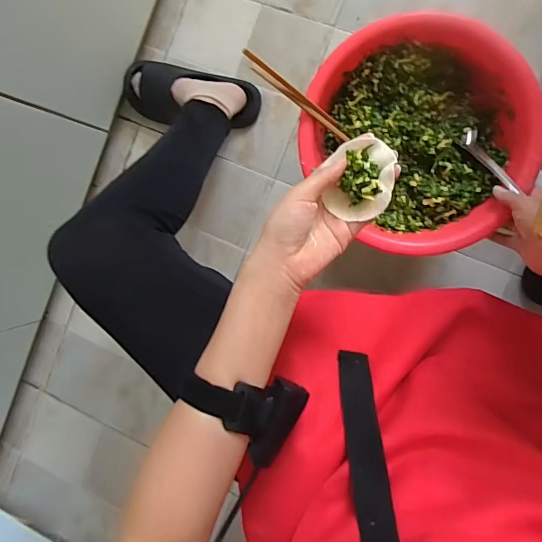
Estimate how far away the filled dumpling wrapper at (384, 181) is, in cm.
39.3
